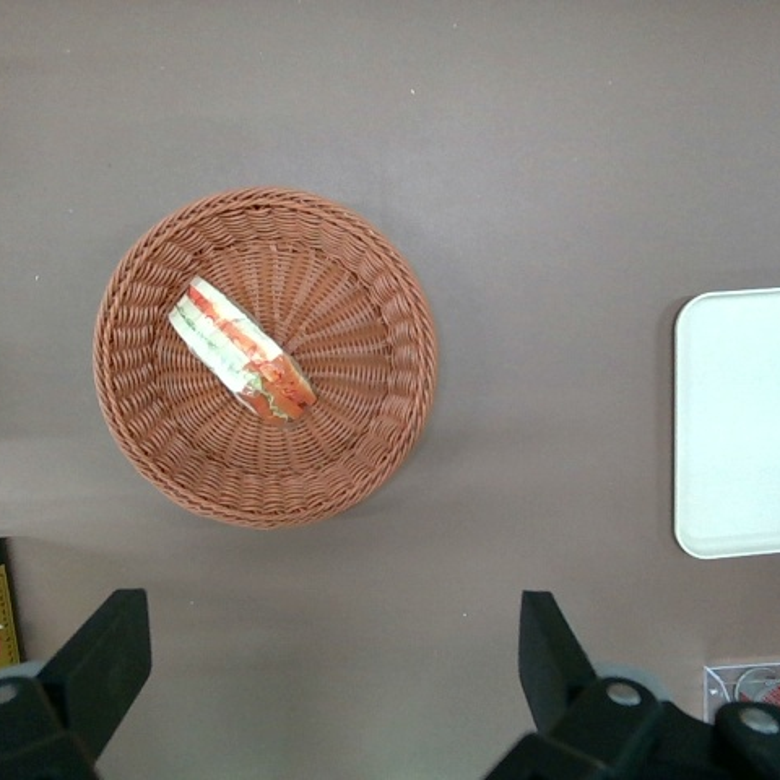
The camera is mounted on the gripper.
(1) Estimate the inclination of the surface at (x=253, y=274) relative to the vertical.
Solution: About 89 degrees
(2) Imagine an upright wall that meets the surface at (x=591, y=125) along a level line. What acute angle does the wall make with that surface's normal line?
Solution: About 0 degrees
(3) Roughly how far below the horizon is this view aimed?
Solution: About 82 degrees
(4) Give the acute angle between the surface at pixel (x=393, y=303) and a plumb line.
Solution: About 37 degrees
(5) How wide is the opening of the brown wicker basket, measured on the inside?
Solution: About 10.8 inches
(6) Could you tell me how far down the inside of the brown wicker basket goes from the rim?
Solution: About 1.9 inches
